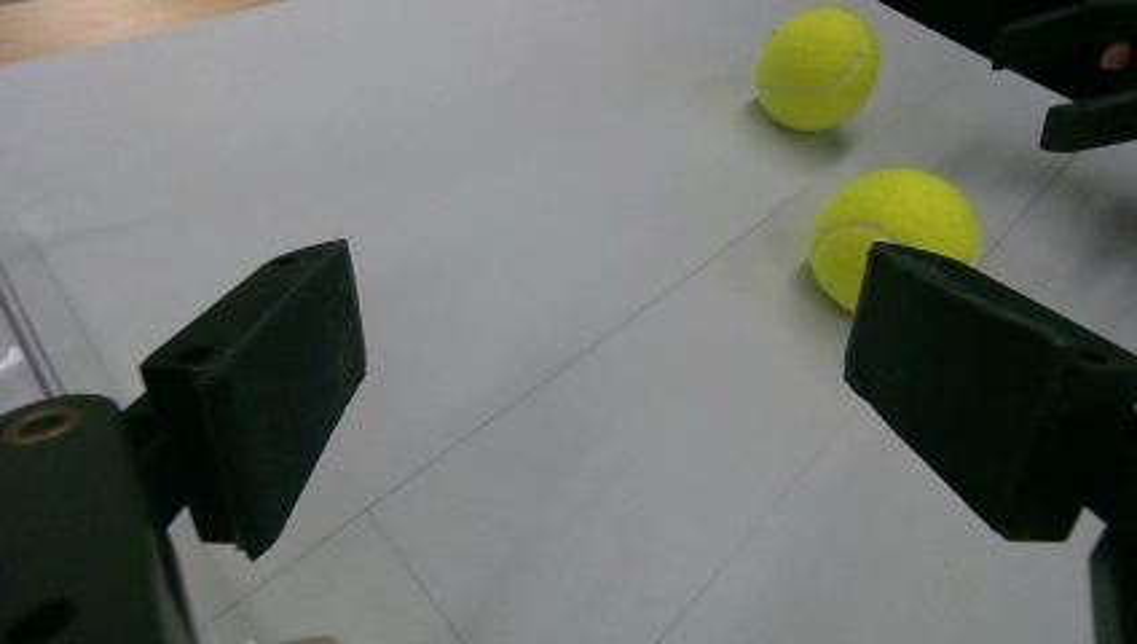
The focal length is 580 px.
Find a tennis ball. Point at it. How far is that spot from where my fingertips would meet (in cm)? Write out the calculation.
Where the fingertips would meet: at (593, 297), depth ~ 10.8 cm
Tennis ball: at (819, 63), depth ~ 31.0 cm
Forward = object depth - fingertip depth = 31.0 - 10.8 = 20.2 cm
Right of the fingertips ~ 13.0 cm
Down from the fingertips ~ -13.5 cm
Total distance = sqrt(forward**2 + right**2 + down**2) = sqrt(20.2**2 + 13.0**2 + (-13.5)**2) = 27.6 cm
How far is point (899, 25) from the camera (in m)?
0.47
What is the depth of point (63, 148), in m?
0.26
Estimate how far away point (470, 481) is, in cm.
20.0
